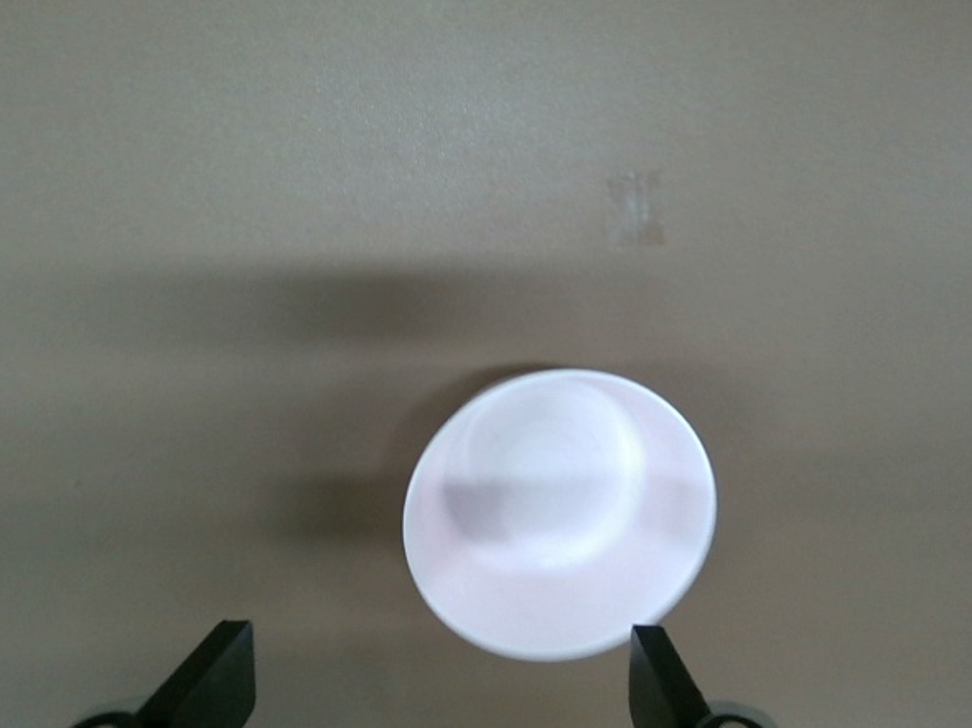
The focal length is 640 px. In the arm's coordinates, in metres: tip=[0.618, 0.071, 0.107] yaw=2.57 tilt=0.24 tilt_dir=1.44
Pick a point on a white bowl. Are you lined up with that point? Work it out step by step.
White bowl: pixel (557, 516)
Going straight down, the gripper lands at: (433, 476)
Offset right in the picture ≈ 0.055 m
Offset up in the picture ≈ -0.028 m
Picture right, in the arm's axes = (cos(yaw), sin(yaw)) = (cos(2.57), sin(2.57)) = (-0.841, 0.541)
Picture up, in the arm's axes = (-sin(yaw), cos(yaw)) = (-0.541, -0.841)
Move = offset right × picture right + offset up × picture up = 0.055 × (-0.841, 0.541) + (-0.028) × (-0.541, -0.841) = (-0.031, 0.053) m
New position = tip + move = (0.618, 0.071) + (-0.031, 0.053) = (0.587, 0.124) m
Length of the move = √((-0.031)² + 0.053²) = 0.061 m
Lined up (within 0.02 m)? 0.061 ≥ 0.02, so no
